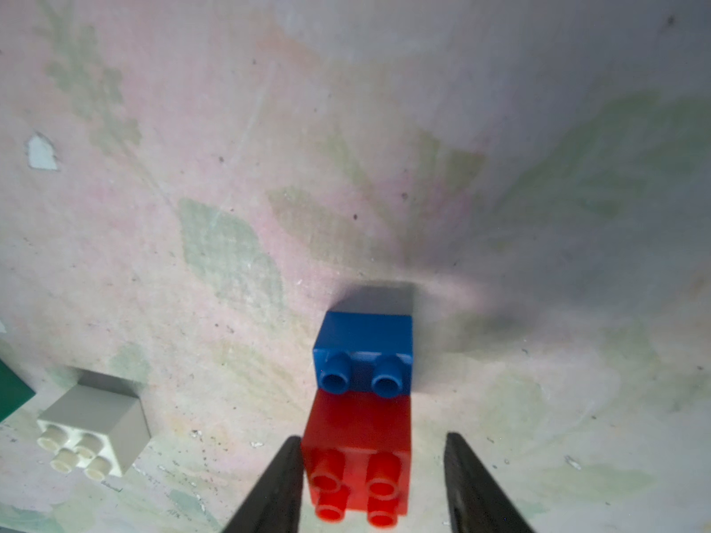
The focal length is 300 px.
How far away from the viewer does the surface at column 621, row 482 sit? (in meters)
The camera is 0.131 meters from the surface at column 621, row 482.
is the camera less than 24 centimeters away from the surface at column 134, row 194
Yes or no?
Yes.
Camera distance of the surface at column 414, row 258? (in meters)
Maybe 0.097 meters.
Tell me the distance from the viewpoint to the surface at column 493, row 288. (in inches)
I'd estimate 3.8 inches.
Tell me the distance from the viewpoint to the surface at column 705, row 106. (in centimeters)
Maybe 7.0 centimeters.
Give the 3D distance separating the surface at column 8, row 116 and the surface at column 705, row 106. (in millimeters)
My estimate is 193 millimeters.
